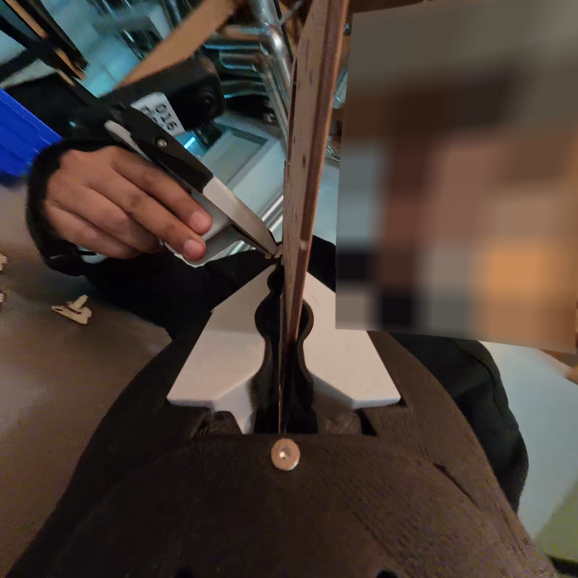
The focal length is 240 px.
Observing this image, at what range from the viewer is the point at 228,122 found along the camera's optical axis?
388.2cm

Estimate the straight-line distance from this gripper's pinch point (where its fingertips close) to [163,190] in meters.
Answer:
0.098

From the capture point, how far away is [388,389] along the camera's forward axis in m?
0.067

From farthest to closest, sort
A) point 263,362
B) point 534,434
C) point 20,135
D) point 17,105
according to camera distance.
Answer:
1. point 534,434
2. point 17,105
3. point 20,135
4. point 263,362

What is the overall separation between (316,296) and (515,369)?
383.8cm

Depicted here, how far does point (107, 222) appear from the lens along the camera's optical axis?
0.160 meters

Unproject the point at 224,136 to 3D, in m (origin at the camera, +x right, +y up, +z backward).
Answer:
(-1.028, 2.445, -3.880)

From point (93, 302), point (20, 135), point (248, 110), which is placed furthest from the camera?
point (248, 110)

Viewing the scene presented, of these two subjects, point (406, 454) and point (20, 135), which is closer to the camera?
point (406, 454)

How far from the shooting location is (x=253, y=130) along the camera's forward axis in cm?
352.7

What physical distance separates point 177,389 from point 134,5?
5.838 meters

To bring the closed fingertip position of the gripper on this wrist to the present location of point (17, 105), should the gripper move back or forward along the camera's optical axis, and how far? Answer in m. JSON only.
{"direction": "forward", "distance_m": 0.295}

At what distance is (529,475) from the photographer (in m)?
2.524

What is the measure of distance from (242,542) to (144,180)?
186mm

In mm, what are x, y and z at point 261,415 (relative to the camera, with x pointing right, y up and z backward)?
(-39, -176, -337)

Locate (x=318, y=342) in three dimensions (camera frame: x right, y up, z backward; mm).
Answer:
(10, -18, -82)

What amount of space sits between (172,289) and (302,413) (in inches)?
9.47

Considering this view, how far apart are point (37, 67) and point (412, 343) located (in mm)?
4840

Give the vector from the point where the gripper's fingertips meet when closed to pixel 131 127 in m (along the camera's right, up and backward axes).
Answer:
(-0.101, 0.089, -0.003)

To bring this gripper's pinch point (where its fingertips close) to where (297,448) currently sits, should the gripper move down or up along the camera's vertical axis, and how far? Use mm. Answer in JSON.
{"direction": "down", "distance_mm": 48}

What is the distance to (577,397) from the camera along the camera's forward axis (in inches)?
102.40

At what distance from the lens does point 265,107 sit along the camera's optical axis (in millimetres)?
3356

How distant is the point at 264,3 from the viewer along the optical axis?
2.093 m

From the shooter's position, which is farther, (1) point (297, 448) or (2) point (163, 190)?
(2) point (163, 190)

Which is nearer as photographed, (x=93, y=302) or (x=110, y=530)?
(x=110, y=530)

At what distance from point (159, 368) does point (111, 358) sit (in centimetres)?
20.3

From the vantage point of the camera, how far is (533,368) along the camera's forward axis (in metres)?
2.759
